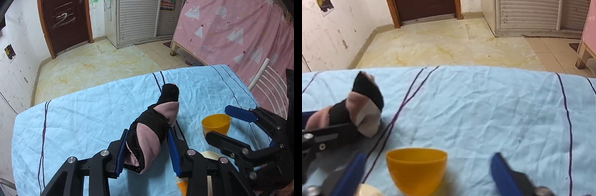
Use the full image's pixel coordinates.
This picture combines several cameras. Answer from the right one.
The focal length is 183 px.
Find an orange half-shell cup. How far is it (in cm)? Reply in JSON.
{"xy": [416, 172], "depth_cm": 10.4}
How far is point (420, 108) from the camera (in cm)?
18.0
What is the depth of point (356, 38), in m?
1.84
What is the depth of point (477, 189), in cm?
11.9
